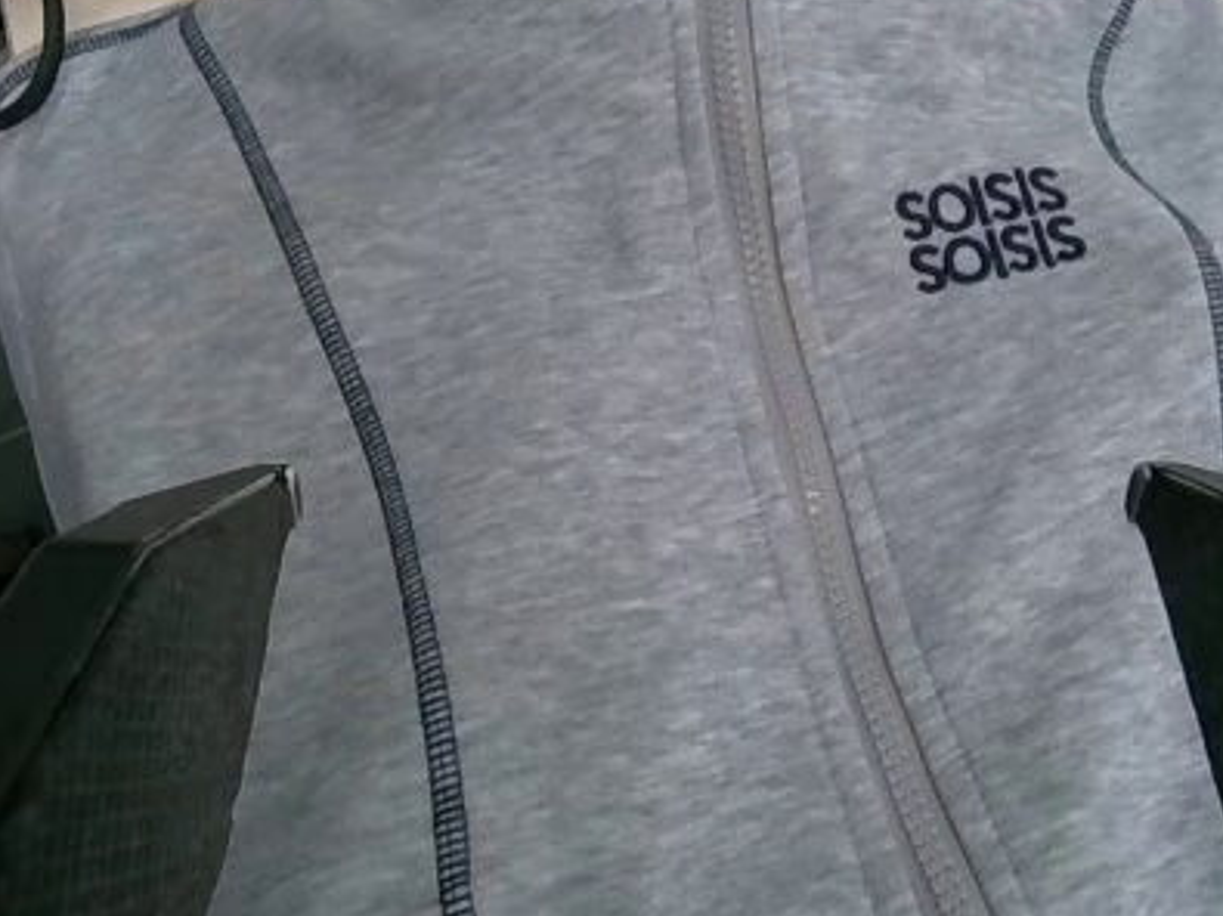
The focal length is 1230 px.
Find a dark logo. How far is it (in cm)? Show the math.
Pixel: (992, 233)
Edge pixels: (908, 243), (1066, 210)
Size in pixels = √((1066 - 908)² + (243 - 210)²) = 161 px
True size ≈ 4.0 cm
Depth = focal length · true size / size in pixels = 1230 · 4.0 / 161 = 30.6 cm
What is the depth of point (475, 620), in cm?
23.3
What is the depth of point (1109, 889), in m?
0.21
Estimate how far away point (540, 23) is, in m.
0.30
